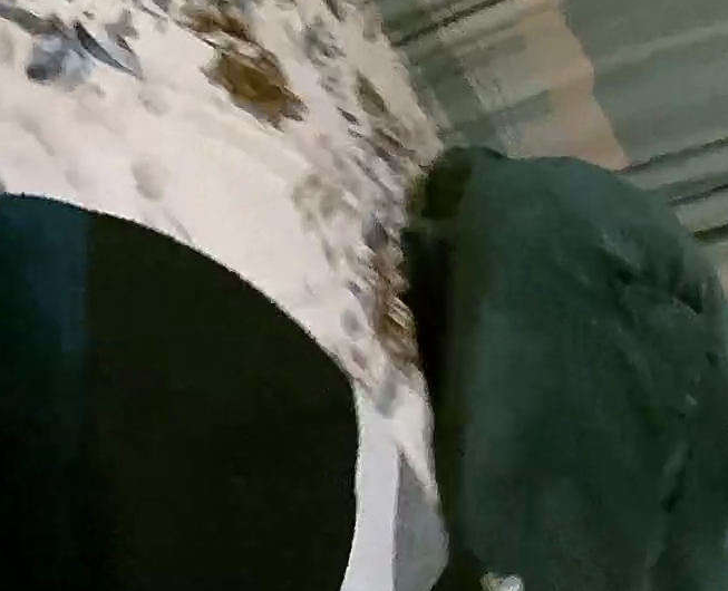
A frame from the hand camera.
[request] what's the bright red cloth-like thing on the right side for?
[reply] The cloth-like thing on the right is dark green, not red, and its purpose isn't clear from the photo.
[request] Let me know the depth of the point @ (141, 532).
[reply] Approx. 3.4 in
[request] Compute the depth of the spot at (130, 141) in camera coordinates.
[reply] Approx. 12.7 in
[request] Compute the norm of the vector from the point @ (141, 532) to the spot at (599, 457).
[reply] Approx. 21.9 in
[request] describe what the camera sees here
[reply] A blurry close-up with a big black rounded shape at lower left, a pale surface with brown and blue-grey patterning, a dark green cloth-like item on the right, and a striped or plaid green and tan surface at the top right.
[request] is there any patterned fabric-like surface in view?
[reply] Yes, there is.
